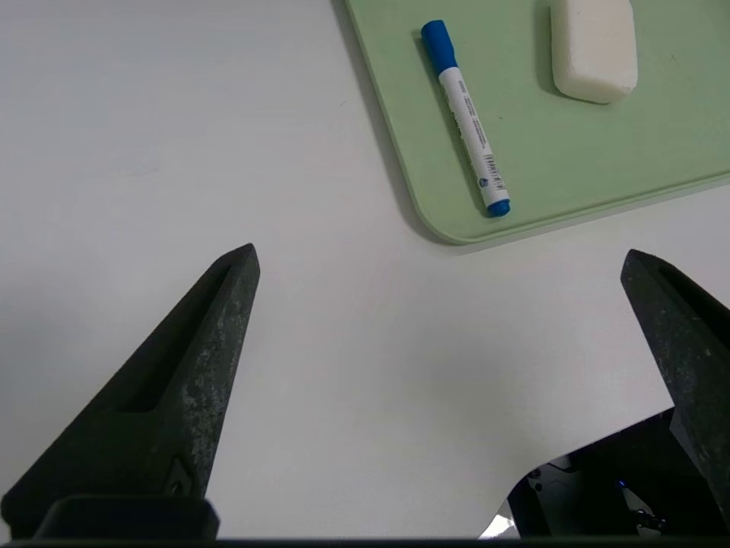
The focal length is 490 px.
The nearer to the camera, of pixel (125, 133) and the green tray at (675, 167), is pixel (125, 133).
The z-distance from the camera to pixel (588, 361) is 12.4 inches.
The green tray at (675, 167) and pixel (122, 224) sit about 15.4 inches from each other.
